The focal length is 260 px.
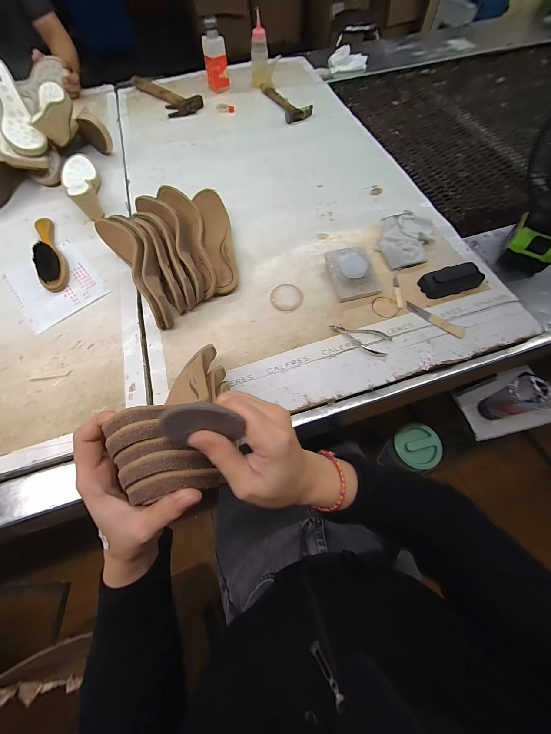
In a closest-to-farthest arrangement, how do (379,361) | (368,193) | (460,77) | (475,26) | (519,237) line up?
(379,361) < (519,237) < (368,193) < (460,77) < (475,26)

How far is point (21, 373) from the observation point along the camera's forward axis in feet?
1.431

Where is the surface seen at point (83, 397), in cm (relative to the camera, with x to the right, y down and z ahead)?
(-30.4, 4.8, 41.4)

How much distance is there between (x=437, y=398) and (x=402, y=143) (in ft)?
3.753

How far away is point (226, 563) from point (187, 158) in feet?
3.012

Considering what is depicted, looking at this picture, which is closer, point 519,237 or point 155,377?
point 155,377

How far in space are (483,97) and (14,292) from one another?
1.394m

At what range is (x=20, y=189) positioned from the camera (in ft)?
2.091

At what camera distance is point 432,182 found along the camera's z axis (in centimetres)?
66.4

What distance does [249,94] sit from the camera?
0.802 meters

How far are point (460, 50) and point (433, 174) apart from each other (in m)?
0.735

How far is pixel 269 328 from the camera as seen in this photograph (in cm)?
46.2

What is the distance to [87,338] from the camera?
46.3cm

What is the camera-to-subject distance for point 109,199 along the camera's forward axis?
0.627 metres

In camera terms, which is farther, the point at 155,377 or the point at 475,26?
the point at 475,26

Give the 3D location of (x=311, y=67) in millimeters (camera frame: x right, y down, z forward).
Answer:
(123, -1016, 888)

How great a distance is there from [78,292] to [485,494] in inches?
69.85

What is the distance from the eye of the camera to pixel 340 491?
232 millimetres

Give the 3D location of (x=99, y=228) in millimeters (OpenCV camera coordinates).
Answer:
(-313, -246, 467)

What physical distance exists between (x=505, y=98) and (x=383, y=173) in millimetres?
620

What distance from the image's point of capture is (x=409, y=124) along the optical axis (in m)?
0.778

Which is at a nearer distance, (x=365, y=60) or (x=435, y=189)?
(x=435, y=189)

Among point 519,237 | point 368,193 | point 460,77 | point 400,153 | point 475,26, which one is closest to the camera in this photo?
point 519,237
